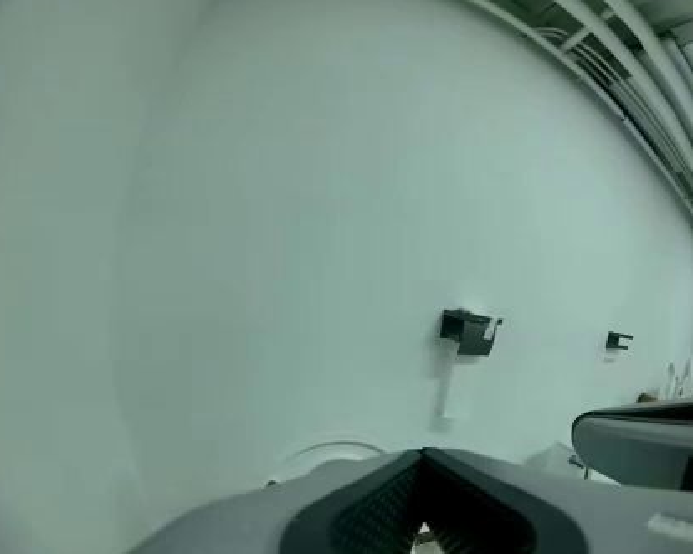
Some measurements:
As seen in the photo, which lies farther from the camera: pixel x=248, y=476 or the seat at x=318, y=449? pixel x=248, y=476
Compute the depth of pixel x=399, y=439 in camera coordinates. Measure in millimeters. 756 mm
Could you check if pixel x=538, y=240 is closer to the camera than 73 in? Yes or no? yes
